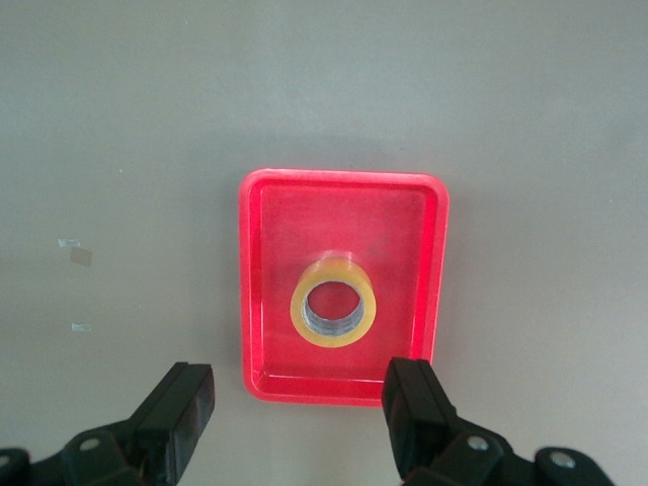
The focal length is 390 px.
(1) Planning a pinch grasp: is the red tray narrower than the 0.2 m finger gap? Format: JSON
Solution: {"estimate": false}
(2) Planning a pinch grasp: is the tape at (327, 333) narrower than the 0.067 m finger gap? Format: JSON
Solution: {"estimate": false}
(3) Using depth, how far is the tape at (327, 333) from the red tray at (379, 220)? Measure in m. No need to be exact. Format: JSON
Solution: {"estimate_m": 0.17}
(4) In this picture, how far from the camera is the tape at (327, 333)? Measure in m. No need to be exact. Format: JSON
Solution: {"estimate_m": 0.53}
